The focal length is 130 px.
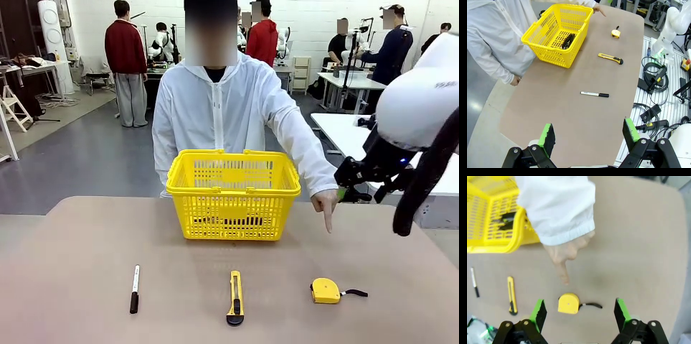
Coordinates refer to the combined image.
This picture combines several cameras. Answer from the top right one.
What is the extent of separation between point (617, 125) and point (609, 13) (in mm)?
826

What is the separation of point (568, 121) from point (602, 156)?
219 millimetres

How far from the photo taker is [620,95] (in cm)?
59.1

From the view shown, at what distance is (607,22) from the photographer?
0.824 metres

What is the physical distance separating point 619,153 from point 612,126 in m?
0.215

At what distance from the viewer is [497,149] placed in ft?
4.175

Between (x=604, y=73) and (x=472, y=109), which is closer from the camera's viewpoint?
(x=604, y=73)

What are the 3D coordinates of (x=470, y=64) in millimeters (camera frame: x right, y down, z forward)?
(-2212, -426, 1911)

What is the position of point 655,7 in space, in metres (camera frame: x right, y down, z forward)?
(1.705, -1.697, 2.029)

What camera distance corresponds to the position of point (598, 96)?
59.4 cm

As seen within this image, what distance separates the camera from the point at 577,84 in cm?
62.7

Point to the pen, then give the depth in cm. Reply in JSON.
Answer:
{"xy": [567, 39], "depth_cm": 70.7}

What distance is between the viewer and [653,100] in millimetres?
713

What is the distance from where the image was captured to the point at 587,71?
655 millimetres

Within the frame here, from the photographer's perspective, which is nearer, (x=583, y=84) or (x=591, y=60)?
(x=583, y=84)

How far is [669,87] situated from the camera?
746mm

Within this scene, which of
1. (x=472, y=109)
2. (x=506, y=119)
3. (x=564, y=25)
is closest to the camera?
(x=506, y=119)

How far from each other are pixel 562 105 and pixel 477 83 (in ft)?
6.587
